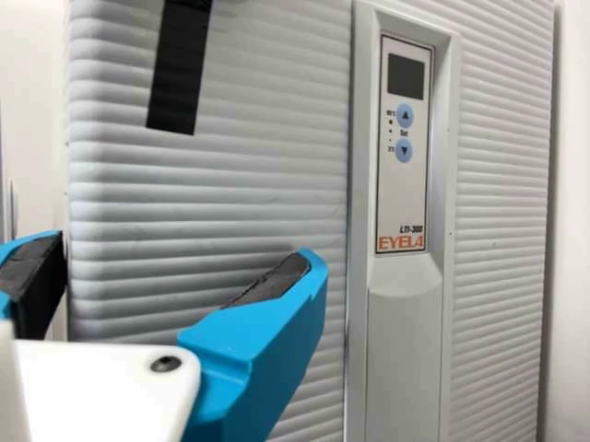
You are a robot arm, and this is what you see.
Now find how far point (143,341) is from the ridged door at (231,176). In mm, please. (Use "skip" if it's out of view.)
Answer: Straight line: 59 millimetres.
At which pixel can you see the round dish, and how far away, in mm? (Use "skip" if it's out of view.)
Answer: skip
